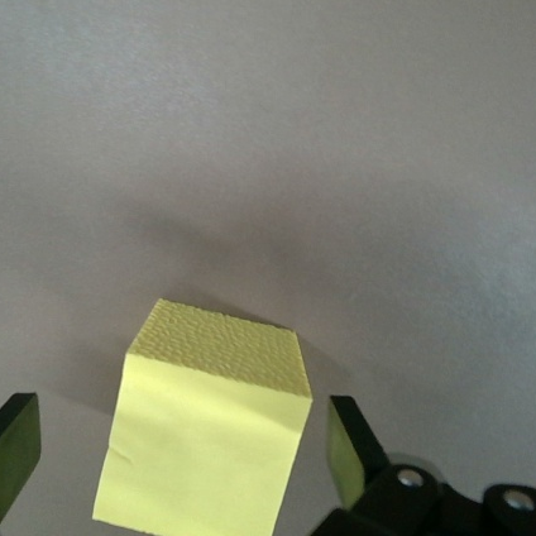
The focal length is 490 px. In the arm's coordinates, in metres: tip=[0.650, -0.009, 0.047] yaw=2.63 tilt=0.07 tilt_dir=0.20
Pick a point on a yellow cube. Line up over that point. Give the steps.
Yellow cube: pixel (204, 434)
Spot straight below the gripper: (183, 423)
Gap right in the image ~ 0.008 m
Gap up in the image ~ 0.001 m
Image right, in the arm's axes = (cos(yaw), sin(yaw)) = (cos(2.63), sin(2.63)) = (-0.872, 0.490)
Image up, in the arm's axes = (-sin(yaw), cos(yaw)) = (-0.490, -0.872)
Move = gap right * image right + gap up * image up = 0.008 * (-0.872, 0.490) + 0.001 * (-0.490, -0.872) = (-0.007, 0.003) m
Target = tip + move = (0.650, -0.009) + (-0.007, 0.003) = (0.643, -0.006) m
Length of the move = sqrt((-0.007)**2 + 0.003**2) = 0.008 m
Lined up before the move (within 0.02 m)? 0.008 < 0.02, so yes
